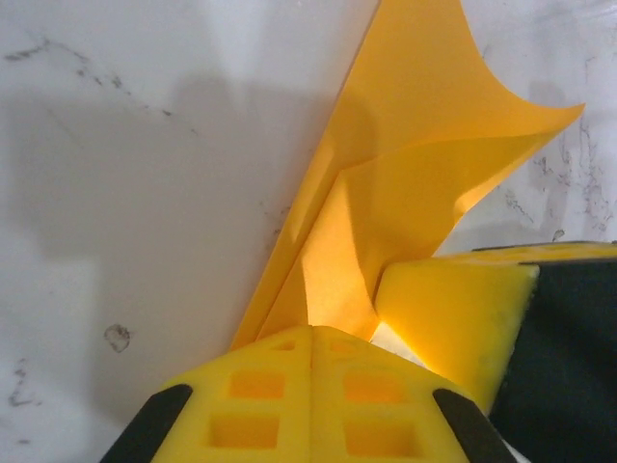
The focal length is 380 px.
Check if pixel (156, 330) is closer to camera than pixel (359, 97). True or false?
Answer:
True.
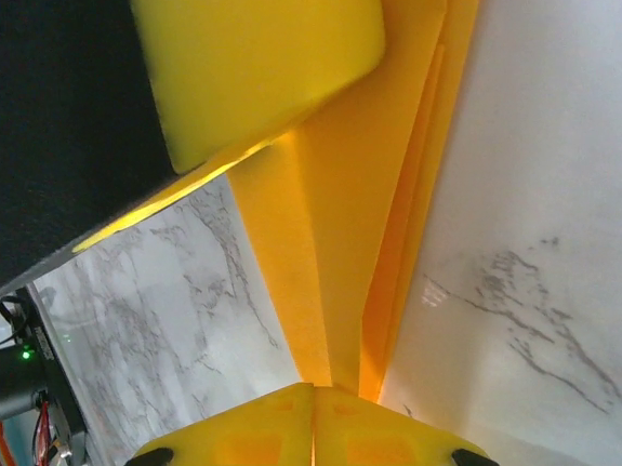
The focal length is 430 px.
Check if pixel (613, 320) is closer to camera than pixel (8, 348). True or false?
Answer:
True.
